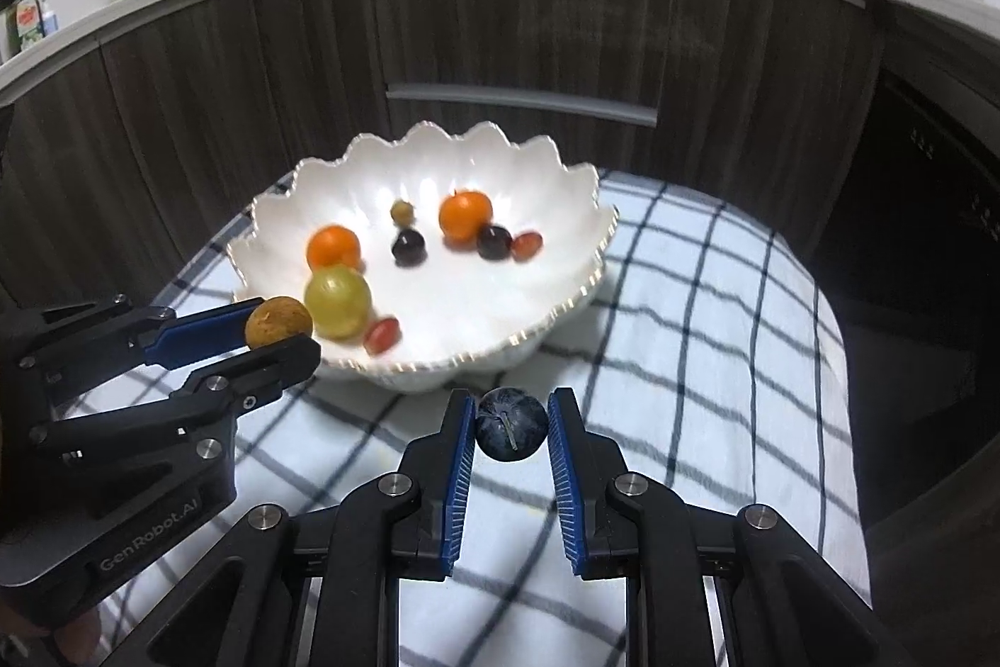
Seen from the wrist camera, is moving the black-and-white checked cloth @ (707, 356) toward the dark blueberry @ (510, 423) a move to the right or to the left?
Left
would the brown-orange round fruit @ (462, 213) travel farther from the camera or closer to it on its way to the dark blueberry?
Closer
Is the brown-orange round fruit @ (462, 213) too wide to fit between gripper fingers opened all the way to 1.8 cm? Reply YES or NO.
YES
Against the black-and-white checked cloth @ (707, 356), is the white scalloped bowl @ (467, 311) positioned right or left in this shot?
Left
